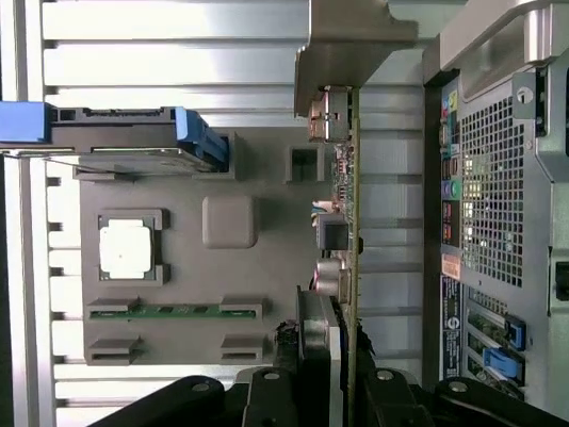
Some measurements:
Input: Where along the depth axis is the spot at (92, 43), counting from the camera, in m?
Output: I'd estimate 0.374 m.
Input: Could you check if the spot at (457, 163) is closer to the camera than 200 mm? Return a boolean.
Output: False
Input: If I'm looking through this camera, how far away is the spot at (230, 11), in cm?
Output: Somewhere near 36.8 cm.
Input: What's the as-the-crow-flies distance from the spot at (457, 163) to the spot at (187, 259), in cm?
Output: My estimate is 23.7 cm.
